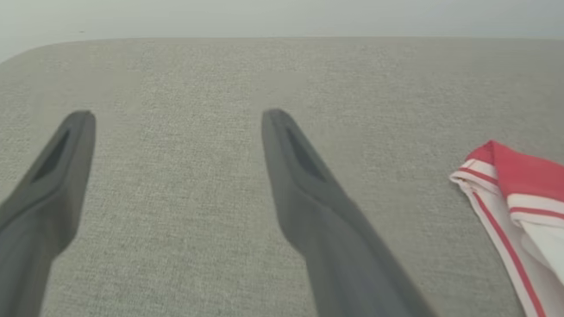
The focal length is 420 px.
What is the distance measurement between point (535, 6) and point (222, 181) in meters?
0.592

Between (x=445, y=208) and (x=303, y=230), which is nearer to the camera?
(x=303, y=230)

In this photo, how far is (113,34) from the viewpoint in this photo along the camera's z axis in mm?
697

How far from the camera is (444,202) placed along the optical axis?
278 mm

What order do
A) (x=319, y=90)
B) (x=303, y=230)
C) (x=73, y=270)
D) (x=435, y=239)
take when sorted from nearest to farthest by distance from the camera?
(x=303, y=230)
(x=73, y=270)
(x=435, y=239)
(x=319, y=90)

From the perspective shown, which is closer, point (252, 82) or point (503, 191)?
point (503, 191)

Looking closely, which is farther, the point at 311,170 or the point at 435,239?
the point at 435,239

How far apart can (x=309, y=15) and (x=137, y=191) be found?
0.481 metres

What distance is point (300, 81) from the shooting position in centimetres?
39.3

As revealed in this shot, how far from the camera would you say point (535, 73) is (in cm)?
40.3

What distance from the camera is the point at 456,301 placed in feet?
0.769

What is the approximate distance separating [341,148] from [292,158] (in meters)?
0.227

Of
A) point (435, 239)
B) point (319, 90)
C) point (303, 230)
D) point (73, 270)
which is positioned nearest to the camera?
point (303, 230)

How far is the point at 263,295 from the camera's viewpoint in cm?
23.1

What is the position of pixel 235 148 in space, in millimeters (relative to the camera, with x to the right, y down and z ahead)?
(-33, -7, 312)

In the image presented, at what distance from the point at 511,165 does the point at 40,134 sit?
0.336m

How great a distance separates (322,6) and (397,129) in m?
0.387

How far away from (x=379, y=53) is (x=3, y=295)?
1.403 feet

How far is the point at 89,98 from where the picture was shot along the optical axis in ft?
1.217

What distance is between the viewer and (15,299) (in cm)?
6.5

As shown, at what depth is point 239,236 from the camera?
0.255 meters

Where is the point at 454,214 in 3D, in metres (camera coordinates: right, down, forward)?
(0.097, 0.031, 0.271)

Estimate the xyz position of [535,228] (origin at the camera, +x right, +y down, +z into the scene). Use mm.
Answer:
(122, 33, 238)
